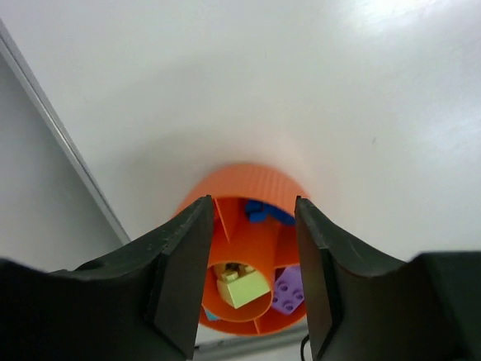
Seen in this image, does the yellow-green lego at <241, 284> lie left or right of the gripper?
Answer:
left
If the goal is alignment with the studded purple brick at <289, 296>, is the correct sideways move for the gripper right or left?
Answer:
right
